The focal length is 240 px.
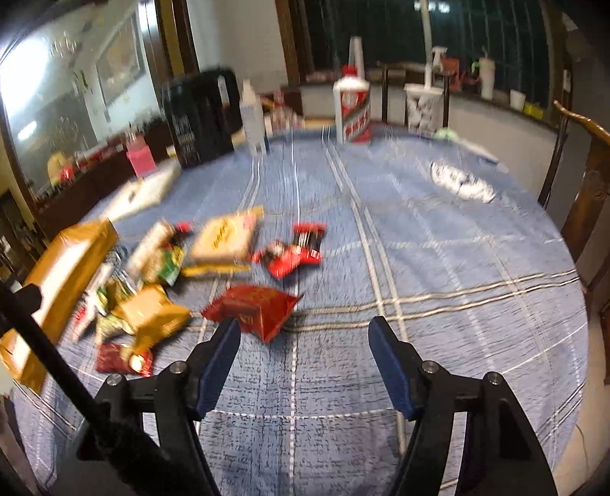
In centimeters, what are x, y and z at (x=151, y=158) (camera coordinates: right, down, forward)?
(-52.5, -31.1, 65.4)

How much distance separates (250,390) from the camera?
0.479 ft

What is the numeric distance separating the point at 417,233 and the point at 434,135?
0.340 meters

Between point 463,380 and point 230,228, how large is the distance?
25.4cm

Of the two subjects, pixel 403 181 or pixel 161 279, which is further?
pixel 403 181

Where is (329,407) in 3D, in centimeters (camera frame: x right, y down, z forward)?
(1.7, 10.5, 13.2)

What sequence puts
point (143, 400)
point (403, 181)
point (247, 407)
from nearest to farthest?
1. point (143, 400)
2. point (247, 407)
3. point (403, 181)

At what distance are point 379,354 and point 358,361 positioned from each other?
7.4 cm

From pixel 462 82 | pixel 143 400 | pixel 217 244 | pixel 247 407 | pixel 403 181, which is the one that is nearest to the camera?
pixel 143 400

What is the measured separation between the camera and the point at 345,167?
39.5 cm

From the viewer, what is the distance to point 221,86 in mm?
449

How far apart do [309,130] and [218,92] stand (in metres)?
0.243

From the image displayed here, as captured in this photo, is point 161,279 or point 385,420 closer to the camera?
point 385,420

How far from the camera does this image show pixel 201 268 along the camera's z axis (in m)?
0.227

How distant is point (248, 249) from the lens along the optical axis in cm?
23.8

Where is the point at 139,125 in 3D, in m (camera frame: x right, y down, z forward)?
(-1.123, -0.849, 1.176)

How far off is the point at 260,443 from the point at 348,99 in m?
0.521

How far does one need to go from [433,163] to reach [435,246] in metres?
0.242

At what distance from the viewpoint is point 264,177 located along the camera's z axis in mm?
395

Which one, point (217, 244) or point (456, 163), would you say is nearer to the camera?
point (217, 244)

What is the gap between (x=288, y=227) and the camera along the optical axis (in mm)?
281

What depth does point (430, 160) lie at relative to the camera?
1.282 ft

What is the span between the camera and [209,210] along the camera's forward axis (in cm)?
34.1
